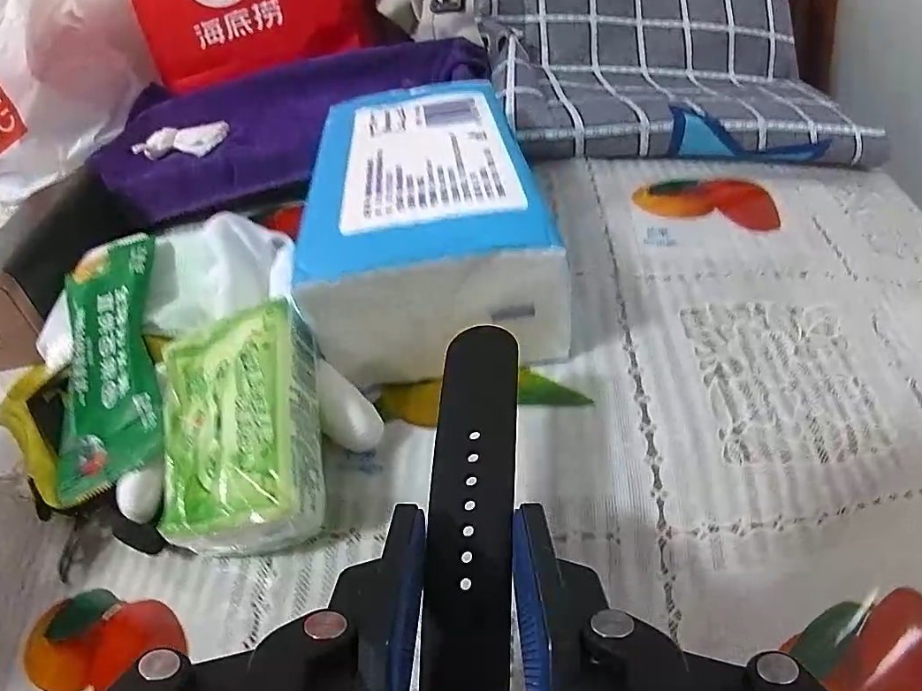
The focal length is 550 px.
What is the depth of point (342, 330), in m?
0.179
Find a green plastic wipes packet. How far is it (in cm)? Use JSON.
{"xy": [241, 422], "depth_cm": 15.3}
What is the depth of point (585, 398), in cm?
19.0
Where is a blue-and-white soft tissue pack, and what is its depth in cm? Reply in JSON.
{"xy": [427, 224], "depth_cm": 17.2}
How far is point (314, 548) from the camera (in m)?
0.165
